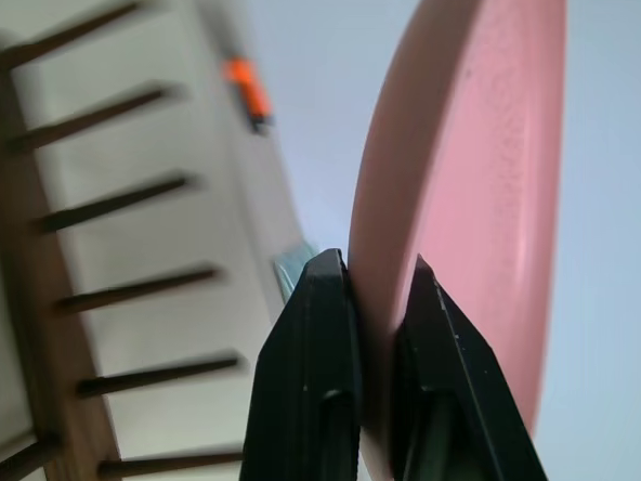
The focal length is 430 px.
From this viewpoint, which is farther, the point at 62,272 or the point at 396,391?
the point at 62,272

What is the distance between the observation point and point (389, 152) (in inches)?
2.77

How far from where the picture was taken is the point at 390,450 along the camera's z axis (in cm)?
6.9

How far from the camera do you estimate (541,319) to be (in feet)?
0.747

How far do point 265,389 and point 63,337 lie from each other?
6.46 inches

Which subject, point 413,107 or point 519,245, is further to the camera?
point 519,245

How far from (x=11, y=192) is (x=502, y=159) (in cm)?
21.1

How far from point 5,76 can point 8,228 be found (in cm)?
6.8

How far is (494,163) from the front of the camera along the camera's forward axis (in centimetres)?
18.1

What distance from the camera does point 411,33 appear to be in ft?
0.248

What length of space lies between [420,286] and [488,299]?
14.1 cm

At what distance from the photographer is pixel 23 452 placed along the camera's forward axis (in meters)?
0.167

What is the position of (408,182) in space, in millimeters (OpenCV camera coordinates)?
(14, -9, 66)

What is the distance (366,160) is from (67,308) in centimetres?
16.4

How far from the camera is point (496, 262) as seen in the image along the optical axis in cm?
20.0

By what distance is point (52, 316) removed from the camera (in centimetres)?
18.1

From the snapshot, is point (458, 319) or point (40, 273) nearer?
point (458, 319)

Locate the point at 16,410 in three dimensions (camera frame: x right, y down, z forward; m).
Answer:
(-0.125, 0.070, 0.174)

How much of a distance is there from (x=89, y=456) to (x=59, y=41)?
17.5 cm

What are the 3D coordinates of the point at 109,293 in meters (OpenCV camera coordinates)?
(-0.088, 0.022, 0.177)

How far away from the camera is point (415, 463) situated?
64 mm
